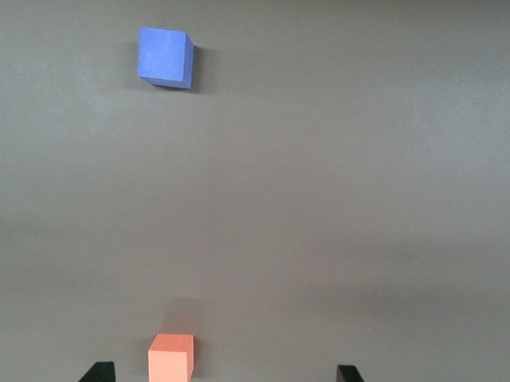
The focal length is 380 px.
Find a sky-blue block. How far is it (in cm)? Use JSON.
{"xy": [166, 51], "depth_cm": 48.2}
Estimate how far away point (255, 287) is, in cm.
61.1
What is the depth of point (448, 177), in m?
0.57
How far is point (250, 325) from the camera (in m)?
0.62
